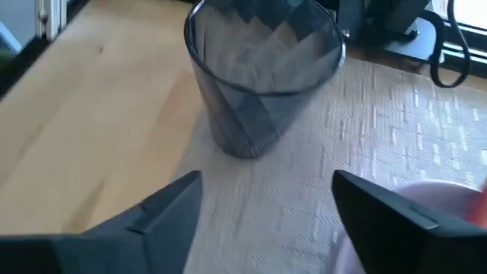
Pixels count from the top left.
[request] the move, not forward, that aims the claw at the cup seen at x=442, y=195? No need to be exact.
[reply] The sideways and vertical offset from the gripper's axis to the cup seen at x=442, y=195 is 11 centimeters to the right and 3 centimeters down.
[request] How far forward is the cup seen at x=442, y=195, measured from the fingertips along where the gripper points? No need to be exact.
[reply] The forward distance from the fingertips along the approach axis to the cup seen at x=442, y=195 is 4 centimeters.
